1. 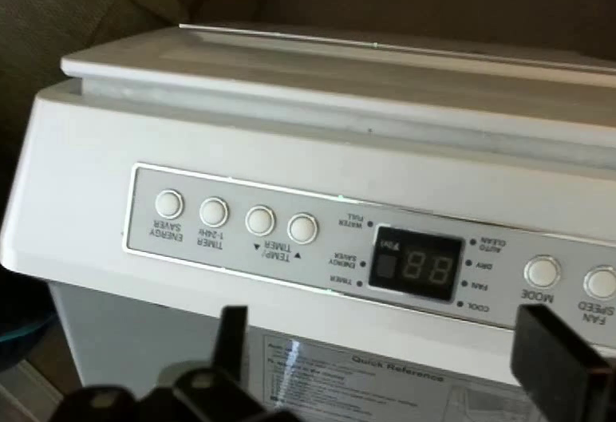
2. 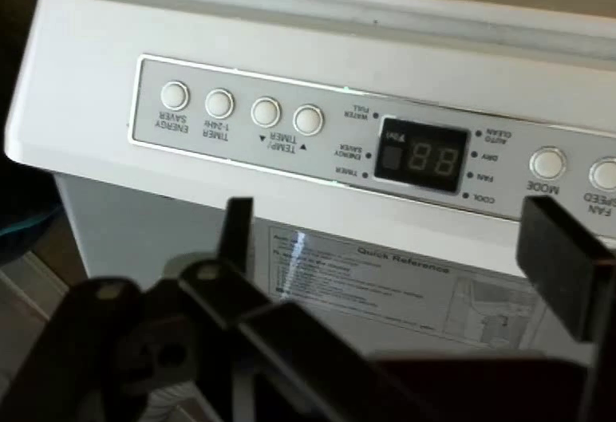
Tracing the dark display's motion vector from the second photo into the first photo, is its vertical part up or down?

down

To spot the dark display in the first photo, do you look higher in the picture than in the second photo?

no

